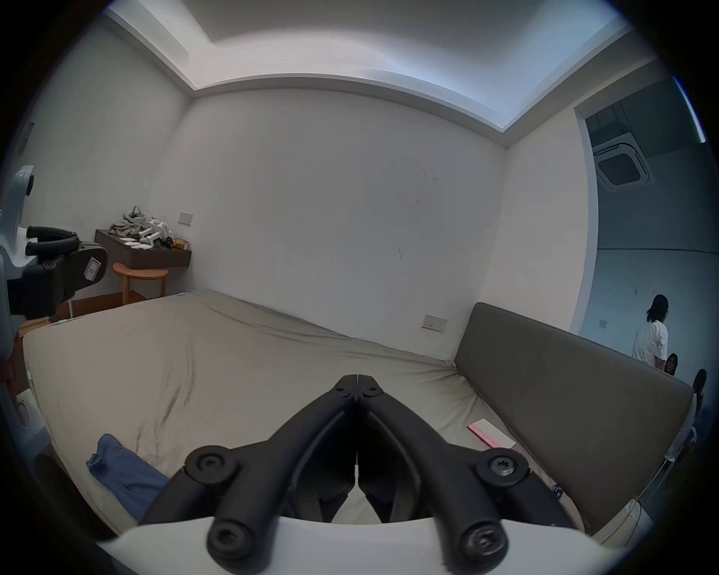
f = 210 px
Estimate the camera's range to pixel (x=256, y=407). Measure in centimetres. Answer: 54 cm
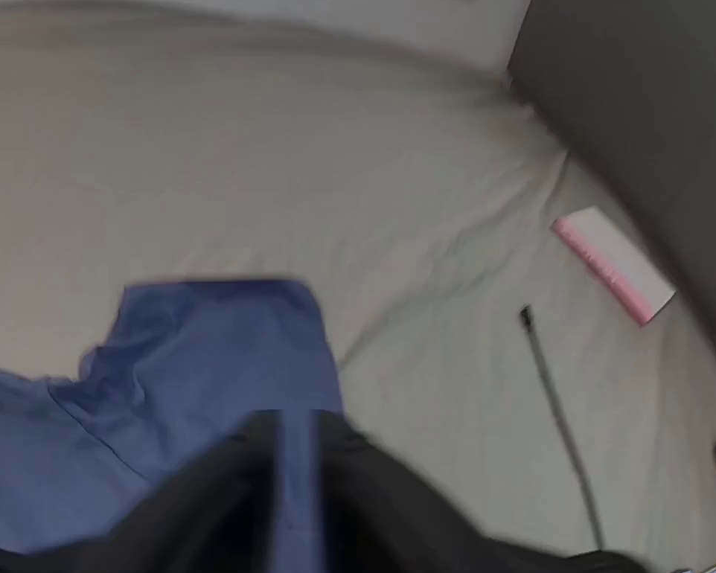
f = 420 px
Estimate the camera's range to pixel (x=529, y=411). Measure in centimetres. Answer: 37 cm
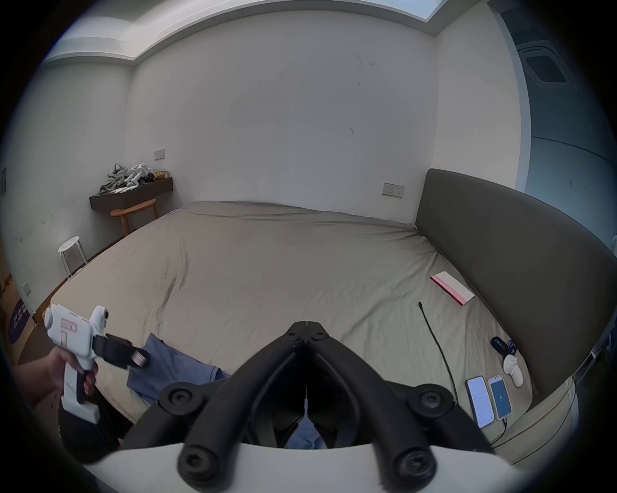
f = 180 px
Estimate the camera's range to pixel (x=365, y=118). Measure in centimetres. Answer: 106 cm
